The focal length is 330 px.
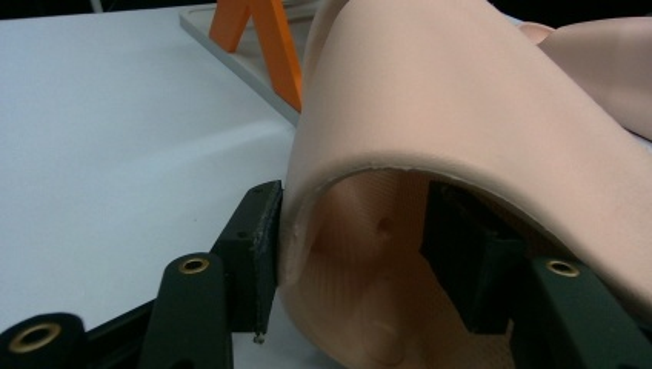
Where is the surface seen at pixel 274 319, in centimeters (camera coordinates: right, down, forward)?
(-2.1, 5.4, 13.4)

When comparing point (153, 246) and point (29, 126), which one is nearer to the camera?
point (153, 246)

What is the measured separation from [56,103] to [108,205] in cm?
11.0

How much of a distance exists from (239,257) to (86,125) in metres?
0.20

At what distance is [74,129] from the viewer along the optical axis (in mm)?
202

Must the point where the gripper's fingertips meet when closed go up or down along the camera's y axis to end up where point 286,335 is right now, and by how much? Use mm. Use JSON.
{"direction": "down", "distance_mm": 52}

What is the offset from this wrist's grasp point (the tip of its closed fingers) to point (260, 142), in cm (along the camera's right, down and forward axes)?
(-5.2, -3.5, 10.4)

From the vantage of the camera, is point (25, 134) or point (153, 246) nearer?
point (153, 246)

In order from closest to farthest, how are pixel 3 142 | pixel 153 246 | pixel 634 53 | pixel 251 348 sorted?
1. pixel 251 348
2. pixel 153 246
3. pixel 3 142
4. pixel 634 53

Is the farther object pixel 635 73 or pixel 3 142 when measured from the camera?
pixel 635 73

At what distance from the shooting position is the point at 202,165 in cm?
19.4

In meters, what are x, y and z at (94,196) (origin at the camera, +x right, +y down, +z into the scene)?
(-0.117, 0.006, 0.168)

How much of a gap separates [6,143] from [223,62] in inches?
6.26

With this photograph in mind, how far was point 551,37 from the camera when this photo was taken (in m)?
0.32

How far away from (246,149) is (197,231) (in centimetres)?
6.7

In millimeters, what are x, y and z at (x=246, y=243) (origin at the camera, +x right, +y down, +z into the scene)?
(-16, 12, 68)

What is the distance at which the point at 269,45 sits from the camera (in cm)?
22.3

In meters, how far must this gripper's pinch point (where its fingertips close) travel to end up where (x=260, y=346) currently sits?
0.07

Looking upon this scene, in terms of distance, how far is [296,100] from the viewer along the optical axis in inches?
8.78

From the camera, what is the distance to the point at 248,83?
0.27 m

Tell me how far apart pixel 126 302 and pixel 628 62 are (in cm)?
39.2

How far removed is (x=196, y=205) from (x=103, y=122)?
99mm

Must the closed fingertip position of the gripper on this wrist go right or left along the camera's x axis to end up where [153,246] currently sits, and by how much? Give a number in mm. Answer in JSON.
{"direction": "left", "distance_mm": 88}

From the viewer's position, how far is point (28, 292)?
0.13 metres

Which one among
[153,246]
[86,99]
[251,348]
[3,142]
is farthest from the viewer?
[86,99]

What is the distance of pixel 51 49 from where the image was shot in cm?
27.0

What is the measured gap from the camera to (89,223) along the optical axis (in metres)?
0.16
